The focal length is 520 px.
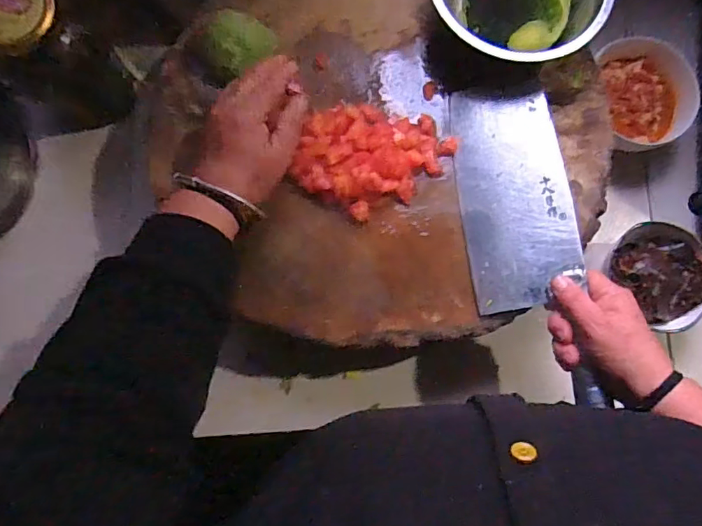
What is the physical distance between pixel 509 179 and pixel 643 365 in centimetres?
19.7

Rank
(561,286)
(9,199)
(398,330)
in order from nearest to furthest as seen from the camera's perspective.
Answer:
(561,286) < (398,330) < (9,199)

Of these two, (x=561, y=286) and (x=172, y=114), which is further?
(x=172, y=114)

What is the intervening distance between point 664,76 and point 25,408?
64.7 centimetres

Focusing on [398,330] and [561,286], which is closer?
[561,286]

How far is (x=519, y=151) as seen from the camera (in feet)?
1.485

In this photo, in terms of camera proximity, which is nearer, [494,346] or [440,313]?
[440,313]

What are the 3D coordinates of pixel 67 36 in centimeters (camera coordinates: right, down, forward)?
(-24.9, -20.4, 51.3)

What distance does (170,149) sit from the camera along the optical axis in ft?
1.592

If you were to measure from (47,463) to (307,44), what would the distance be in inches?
15.22

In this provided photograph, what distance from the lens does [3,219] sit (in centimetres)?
62.1

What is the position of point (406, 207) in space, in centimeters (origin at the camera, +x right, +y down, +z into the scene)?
(5.4, -5.0, 46.5)

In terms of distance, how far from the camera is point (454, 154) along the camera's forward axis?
1.548 ft

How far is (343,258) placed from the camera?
0.465 metres

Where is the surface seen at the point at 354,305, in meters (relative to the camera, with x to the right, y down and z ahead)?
(0.007, 0.038, 0.457)

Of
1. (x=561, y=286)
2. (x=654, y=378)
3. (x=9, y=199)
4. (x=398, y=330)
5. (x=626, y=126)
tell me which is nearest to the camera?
(x=654, y=378)

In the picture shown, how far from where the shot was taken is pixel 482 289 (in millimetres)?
442

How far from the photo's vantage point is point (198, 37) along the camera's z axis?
493 mm

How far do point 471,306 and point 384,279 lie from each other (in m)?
0.081

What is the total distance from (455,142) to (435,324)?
17.0 centimetres

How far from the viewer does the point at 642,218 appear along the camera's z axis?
0.564 meters

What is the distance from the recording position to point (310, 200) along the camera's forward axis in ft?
1.549

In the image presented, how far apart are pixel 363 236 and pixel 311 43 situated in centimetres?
18.9
